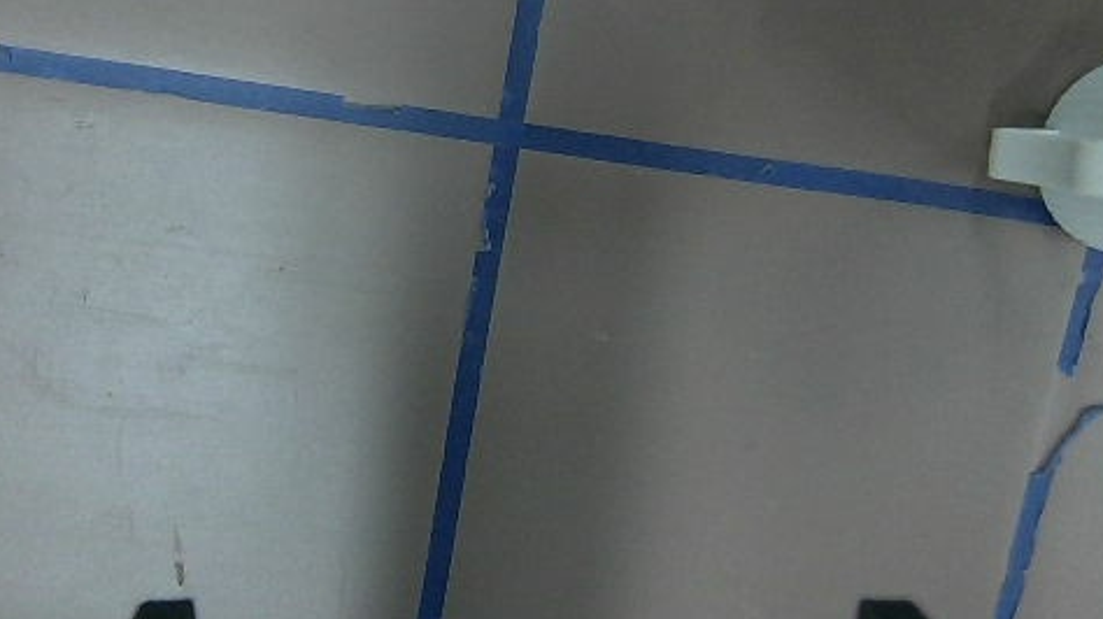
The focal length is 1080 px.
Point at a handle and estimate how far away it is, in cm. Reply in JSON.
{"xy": [1087, 166], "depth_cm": 34.8}
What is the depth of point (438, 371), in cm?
42.8
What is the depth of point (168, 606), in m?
0.142
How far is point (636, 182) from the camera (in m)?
0.418
